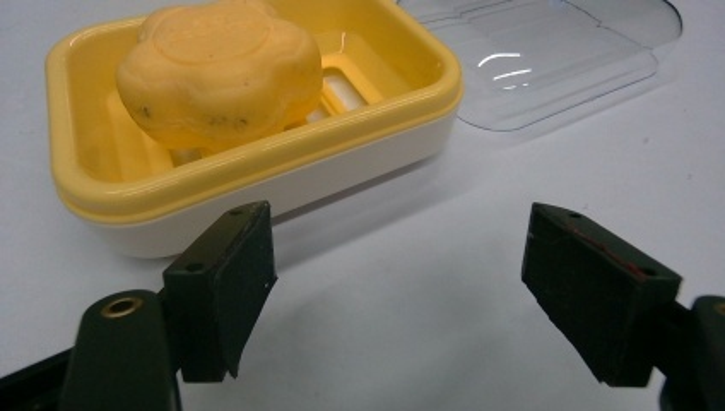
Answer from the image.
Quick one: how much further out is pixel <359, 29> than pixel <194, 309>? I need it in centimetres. Compared with pixel <194, 309>, pixel <359, 29> is farther from the lens by 10.4cm.
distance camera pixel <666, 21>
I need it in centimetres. Seen from the camera, pixel <666, 21> lies at a depth of 22.5cm.
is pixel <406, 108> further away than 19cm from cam No
